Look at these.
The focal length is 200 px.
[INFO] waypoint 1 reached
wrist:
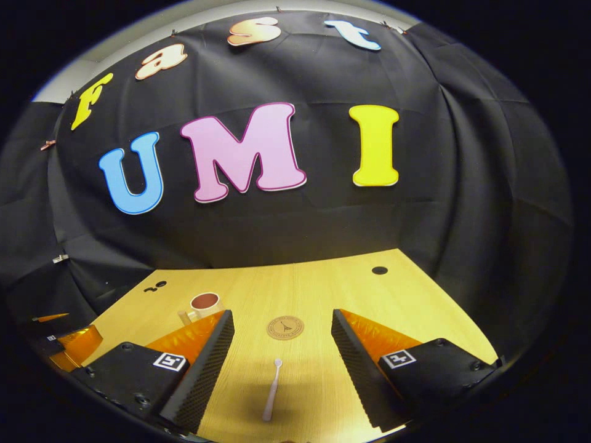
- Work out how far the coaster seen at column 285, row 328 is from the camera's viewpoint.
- 39.9 cm
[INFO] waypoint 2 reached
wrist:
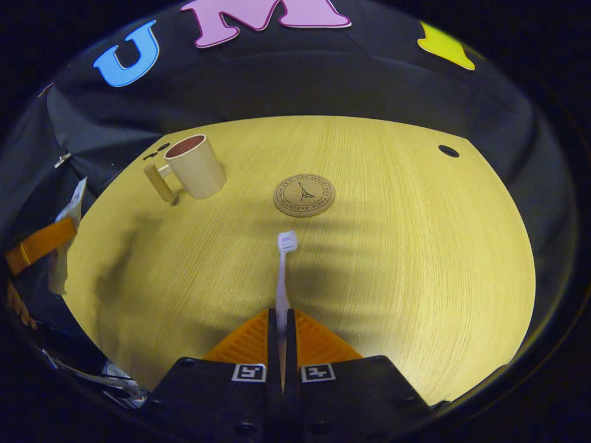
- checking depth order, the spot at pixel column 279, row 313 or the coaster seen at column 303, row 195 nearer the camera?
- the spot at pixel column 279, row 313
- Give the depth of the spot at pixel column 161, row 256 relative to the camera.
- 24.0 cm
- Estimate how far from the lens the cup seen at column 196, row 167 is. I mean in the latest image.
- 25.8 cm
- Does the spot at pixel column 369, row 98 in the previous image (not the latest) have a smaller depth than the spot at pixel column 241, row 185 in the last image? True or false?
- false
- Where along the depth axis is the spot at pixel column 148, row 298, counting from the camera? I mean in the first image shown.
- 51.2 cm
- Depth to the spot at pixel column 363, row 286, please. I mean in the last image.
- 19.3 cm
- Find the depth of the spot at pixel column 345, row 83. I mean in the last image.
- 36.0 cm
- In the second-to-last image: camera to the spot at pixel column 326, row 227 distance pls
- 66.7 cm
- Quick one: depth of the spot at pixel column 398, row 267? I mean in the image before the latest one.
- 59.3 cm
